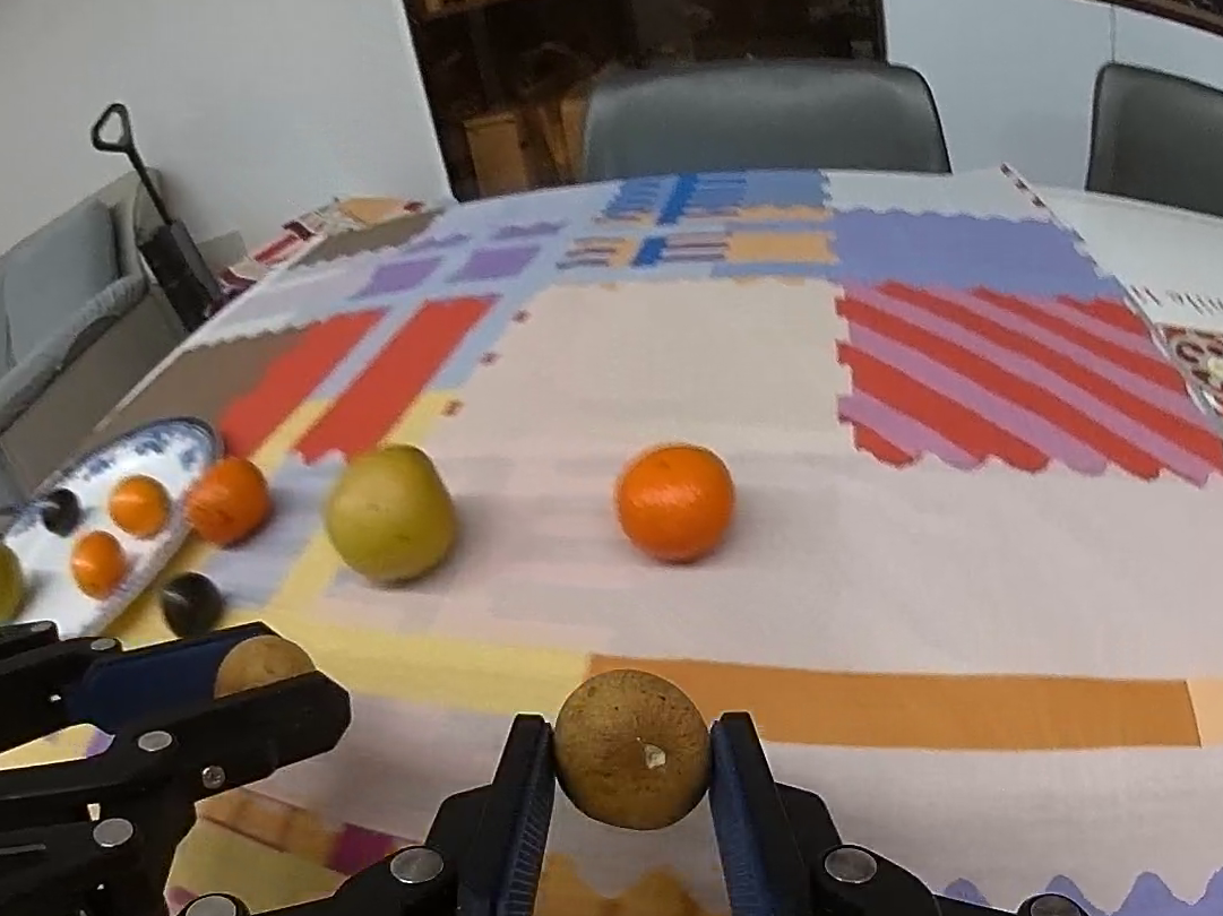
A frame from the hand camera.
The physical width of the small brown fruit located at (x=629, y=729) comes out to 2.5 cm.
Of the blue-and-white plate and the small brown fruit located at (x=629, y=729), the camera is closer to the small brown fruit.
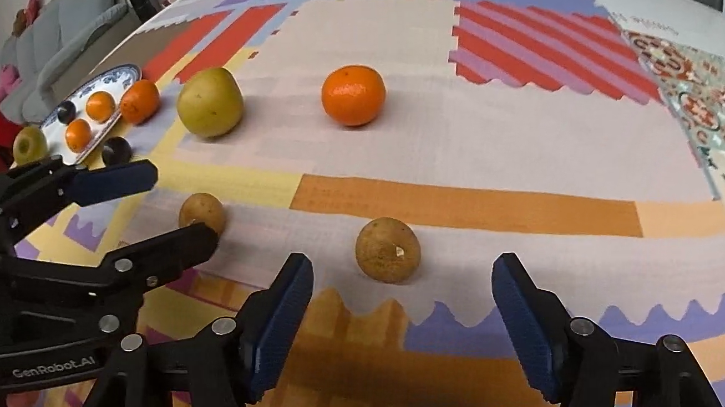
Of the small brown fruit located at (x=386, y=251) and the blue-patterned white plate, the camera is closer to the small brown fruit.
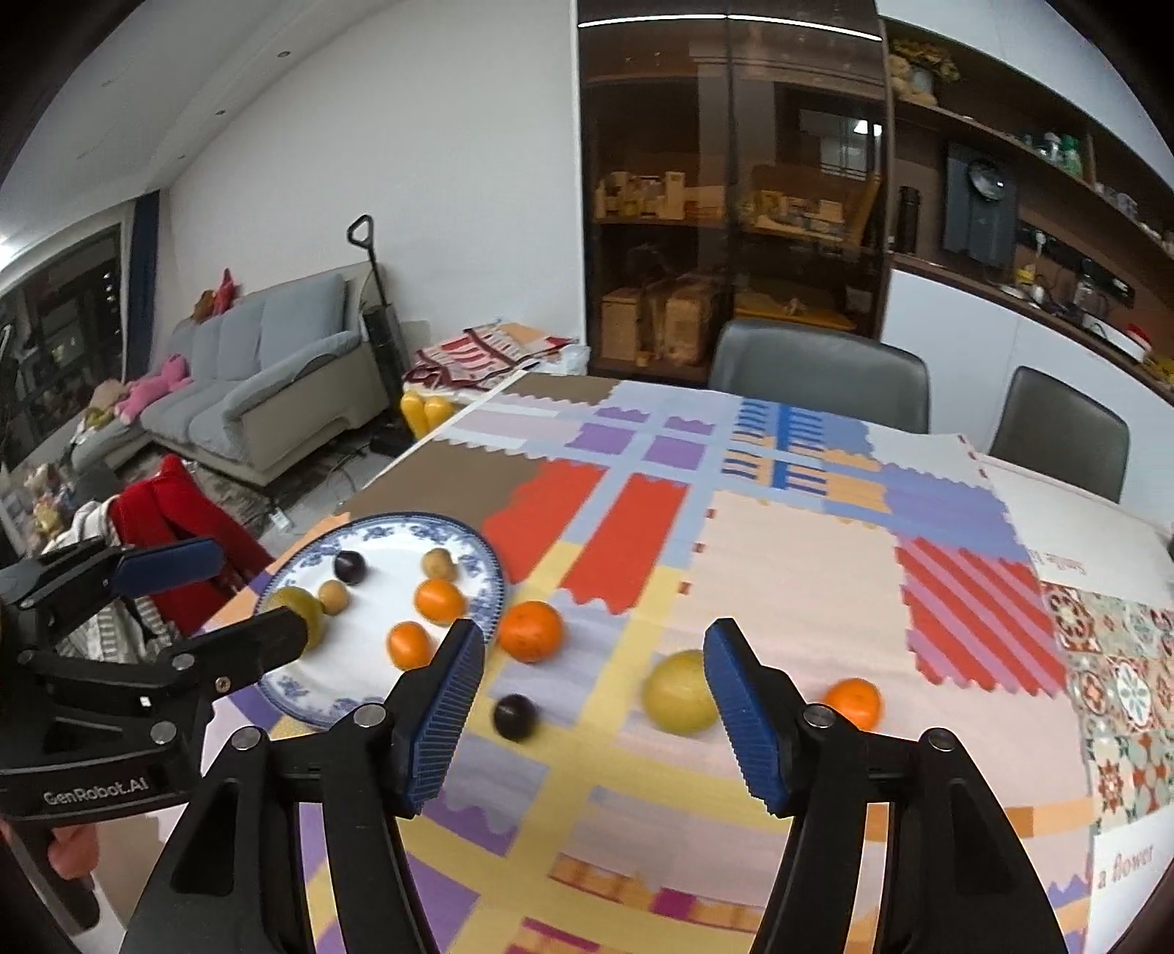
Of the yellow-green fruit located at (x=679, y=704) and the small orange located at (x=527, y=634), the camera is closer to the yellow-green fruit.
